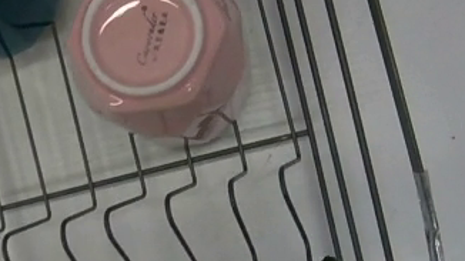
**With the dish rack near <355, 20> as the goal, is the required motion of the pale pink cup near <156, 49> to the left or to the right in the image?**
Right

**Depth from the camera, the dish rack near <355, 20> as reference: is the pale pink cup near <156, 49> farther or closer?**
Closer

